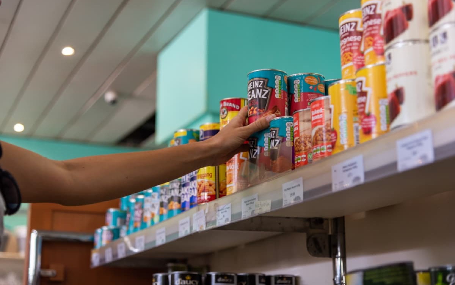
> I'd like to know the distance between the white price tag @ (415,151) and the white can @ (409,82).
10cm.
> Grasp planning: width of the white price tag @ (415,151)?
6cm.
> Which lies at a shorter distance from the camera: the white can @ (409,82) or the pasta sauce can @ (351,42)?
The white can.
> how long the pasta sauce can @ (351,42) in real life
11cm.
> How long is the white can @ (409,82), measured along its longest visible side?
11cm.
